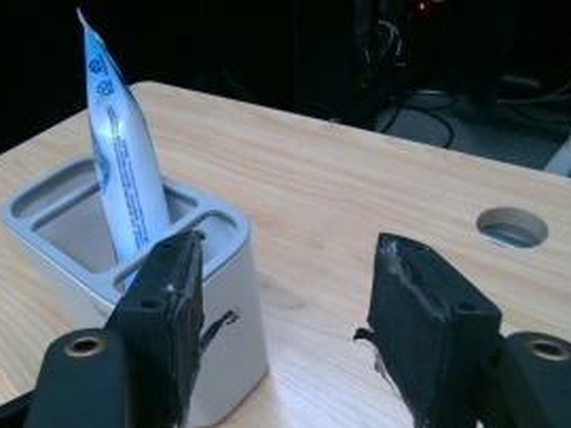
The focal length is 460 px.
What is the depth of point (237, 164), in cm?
47.3
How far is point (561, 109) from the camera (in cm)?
168.8
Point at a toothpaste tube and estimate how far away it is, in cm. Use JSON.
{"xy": [132, 189], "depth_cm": 23.6}
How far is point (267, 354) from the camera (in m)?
0.299
